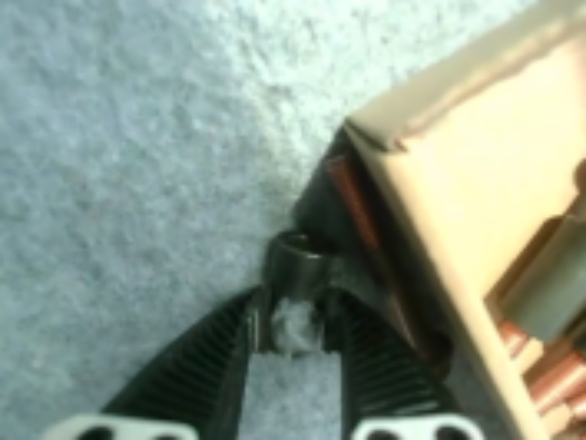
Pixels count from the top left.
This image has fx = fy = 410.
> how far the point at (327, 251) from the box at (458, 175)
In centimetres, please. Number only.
4.2
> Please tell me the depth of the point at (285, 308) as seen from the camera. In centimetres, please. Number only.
11.3
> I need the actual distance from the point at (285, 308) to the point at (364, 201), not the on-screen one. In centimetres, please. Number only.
3.6
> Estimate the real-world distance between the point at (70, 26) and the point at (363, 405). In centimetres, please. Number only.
11.0
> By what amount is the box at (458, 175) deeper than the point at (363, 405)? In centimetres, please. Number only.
3.2
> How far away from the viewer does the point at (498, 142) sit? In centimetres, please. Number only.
11.1
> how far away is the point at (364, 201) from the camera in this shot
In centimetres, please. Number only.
11.0
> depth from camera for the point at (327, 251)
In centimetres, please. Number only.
10.8
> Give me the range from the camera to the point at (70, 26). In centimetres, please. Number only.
10.1
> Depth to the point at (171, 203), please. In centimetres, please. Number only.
11.7
